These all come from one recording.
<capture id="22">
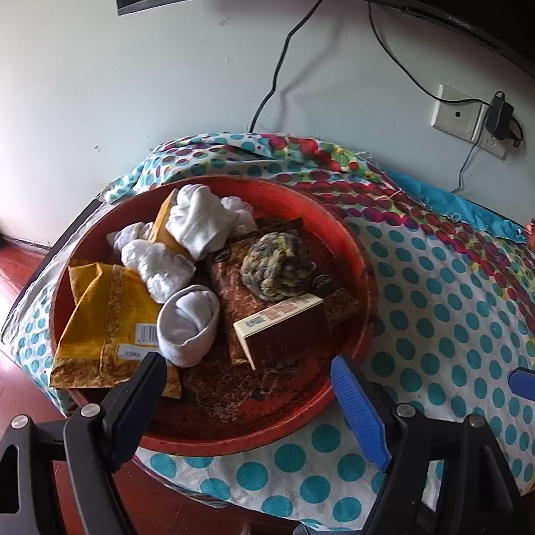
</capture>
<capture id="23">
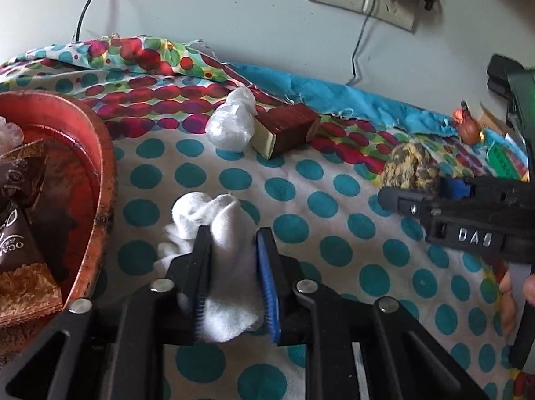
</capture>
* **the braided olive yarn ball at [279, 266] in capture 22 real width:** 5.2 centimeters
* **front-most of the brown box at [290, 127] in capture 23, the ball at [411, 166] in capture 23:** The ball
